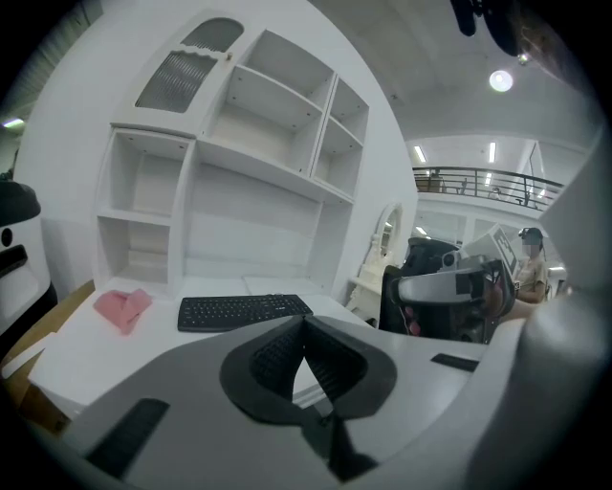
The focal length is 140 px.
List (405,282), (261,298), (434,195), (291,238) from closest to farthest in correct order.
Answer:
(405,282)
(261,298)
(291,238)
(434,195)

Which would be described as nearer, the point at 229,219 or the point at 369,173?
the point at 229,219

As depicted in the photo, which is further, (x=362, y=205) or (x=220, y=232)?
(x=362, y=205)

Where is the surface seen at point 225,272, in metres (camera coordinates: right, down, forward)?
(-0.383, 0.131, 0.649)

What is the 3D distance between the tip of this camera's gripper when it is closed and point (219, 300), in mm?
447

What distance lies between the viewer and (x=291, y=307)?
0.519m

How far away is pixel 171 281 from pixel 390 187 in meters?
1.768

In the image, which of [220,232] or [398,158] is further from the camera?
[398,158]

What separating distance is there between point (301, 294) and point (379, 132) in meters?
1.486

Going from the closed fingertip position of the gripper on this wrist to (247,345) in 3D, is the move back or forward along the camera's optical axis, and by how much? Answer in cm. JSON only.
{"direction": "back", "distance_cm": 4.5}

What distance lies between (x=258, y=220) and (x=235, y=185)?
0.202m

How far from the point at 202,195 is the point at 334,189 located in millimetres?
581

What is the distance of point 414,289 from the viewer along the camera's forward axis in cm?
10.7

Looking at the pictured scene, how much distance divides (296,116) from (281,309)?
2.713 feet

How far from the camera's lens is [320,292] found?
30.21 inches

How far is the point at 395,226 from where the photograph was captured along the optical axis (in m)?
1.530

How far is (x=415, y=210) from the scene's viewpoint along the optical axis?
1918 mm

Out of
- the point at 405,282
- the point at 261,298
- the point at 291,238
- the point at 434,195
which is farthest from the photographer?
the point at 434,195

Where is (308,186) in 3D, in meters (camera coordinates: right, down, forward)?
(0.020, -0.258, 0.600)

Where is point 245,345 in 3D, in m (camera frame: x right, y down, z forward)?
(-0.032, 0.054, 0.066)

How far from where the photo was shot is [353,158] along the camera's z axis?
0.699 metres

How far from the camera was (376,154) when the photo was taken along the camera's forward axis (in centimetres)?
105.8

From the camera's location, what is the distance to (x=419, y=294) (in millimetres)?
105

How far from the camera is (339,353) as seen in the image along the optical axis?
6.9 centimetres

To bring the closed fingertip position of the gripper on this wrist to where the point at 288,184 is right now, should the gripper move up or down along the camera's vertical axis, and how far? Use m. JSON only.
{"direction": "up", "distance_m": 0.338}

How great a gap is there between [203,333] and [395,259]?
1989 millimetres

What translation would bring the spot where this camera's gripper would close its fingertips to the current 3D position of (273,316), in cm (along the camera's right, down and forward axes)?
(-10.6, 18.0, 33.1)
